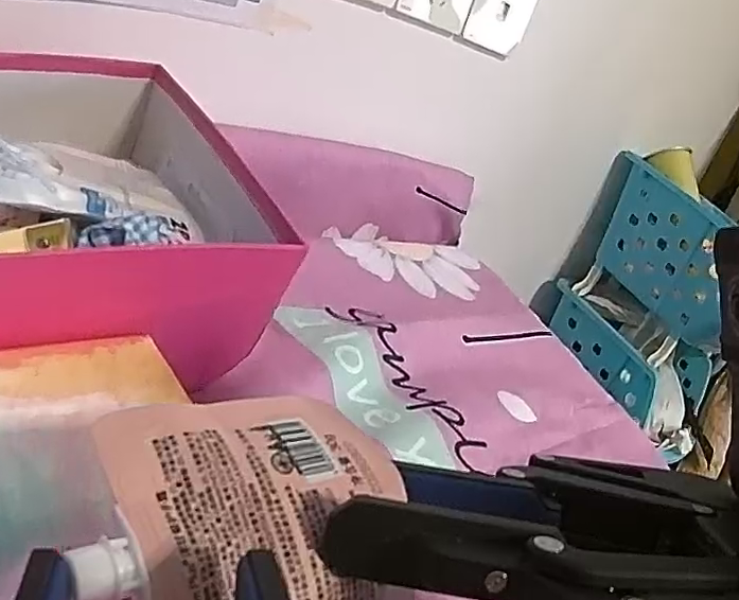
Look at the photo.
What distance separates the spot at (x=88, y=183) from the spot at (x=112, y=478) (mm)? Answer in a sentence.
Measured point to point, the spot at (x=88, y=183) and the spot at (x=112, y=478) are 195 millimetres apart.
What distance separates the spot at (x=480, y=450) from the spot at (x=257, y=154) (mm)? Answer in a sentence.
Measured point to point, the spot at (x=480, y=450) and the spot at (x=257, y=154) are 263 millimetres apart.
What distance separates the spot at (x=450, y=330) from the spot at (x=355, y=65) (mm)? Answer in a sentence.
Measured point to point, the spot at (x=450, y=330) and the spot at (x=355, y=65) are 221 millimetres apart.
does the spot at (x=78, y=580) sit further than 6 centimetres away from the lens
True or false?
true
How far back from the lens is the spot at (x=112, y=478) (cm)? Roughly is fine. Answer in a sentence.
The depth of the spot at (x=112, y=478) is 13 centimetres.
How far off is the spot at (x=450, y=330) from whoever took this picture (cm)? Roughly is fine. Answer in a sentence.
Seen from the camera, the spot at (x=450, y=330) lies at a depth of 46 centimetres.
